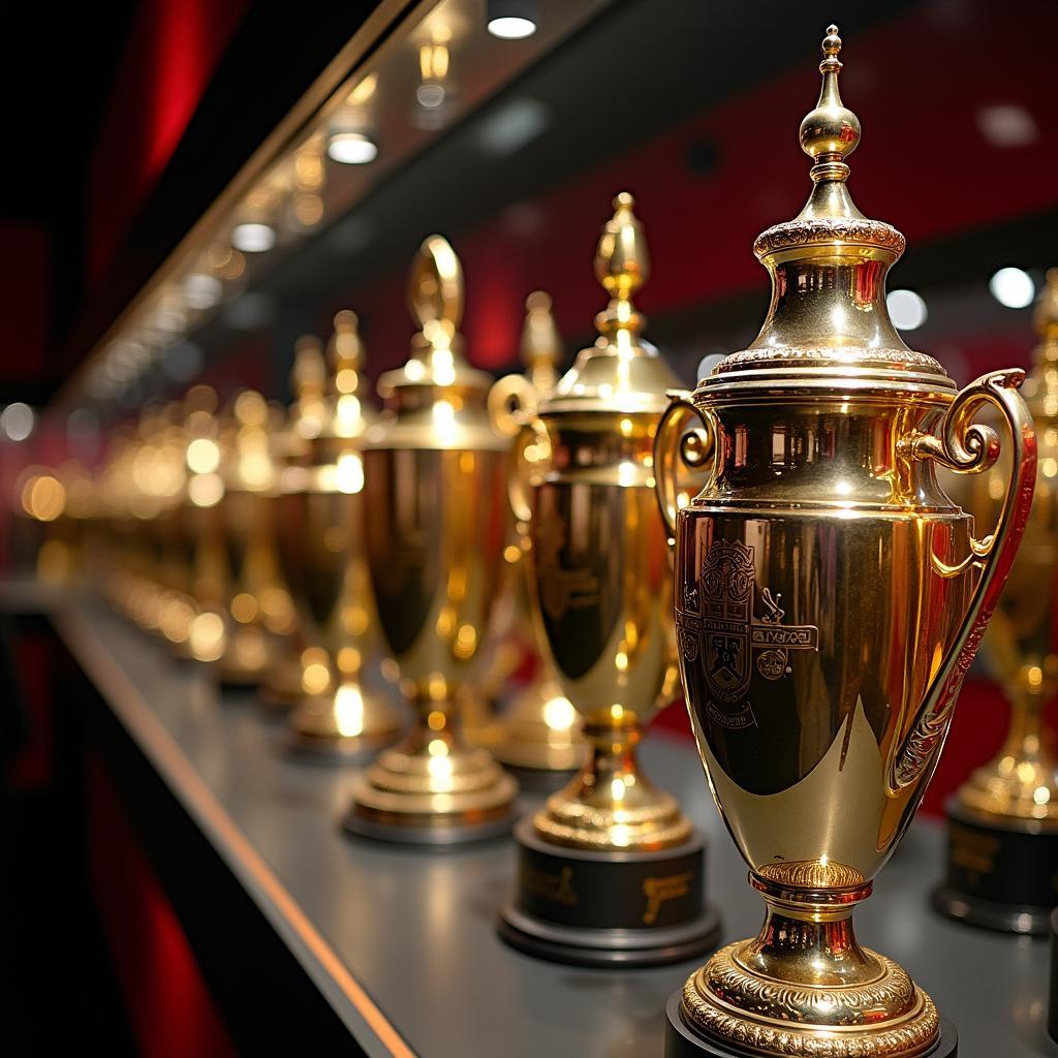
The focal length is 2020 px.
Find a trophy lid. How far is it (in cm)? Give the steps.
Pixel: (830, 276)
Opposite edges: (830, 26), (830, 384)
Size in the image = 384 - 26 = 358 px
Real size ≈ 18.8 cm
Depth = focal length × real size / size in the image = 2020 × 18.8 / 358 = 106.1 cm
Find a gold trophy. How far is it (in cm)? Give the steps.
Pixel: (605, 650)
Opposite edges: (611, 962), (616, 200)
Size in the image = √((616 - 611)² + (962 - 200)²) = 762 px
Real size ≈ 49.4 cm
Depth = focal length × real size / size in the image = 2020 × 49.4 / 762 = 131.0 cm
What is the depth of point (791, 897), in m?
1.07
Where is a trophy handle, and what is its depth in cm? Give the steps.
Pixel: (985, 554)
Opposite edges: (912, 782), (1004, 372)
Size in the image = √((1004 - 912)² + (782 - 372)²) = 420 px
Real size ≈ 21.3 cm
Depth = focal length × real size / size in the image = 2020 × 21.3 / 420 = 102.4 cm
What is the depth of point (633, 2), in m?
1.63
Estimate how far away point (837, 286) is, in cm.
106.0
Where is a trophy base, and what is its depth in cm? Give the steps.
Pixel: (609, 904)
Opposite edges: (504, 908), (714, 910)
Size in the image = √((714 - 504)² + (910 - 908)²) = 210 px
Real size ≈ 13.4 cm
Depth = focal length × real size / size in the image = 2020 × 13.4 / 210 = 128.9 cm
